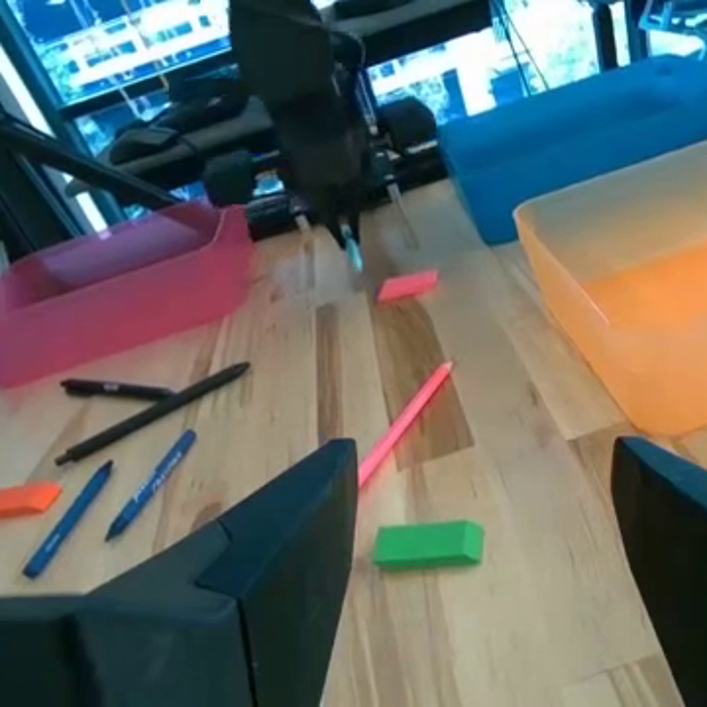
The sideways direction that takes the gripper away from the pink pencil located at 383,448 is right.
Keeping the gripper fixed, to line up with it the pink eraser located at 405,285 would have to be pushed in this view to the right.
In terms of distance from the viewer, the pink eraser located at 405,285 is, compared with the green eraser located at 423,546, farther.
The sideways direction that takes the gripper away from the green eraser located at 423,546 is right.
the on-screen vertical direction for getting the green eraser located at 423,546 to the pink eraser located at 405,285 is up
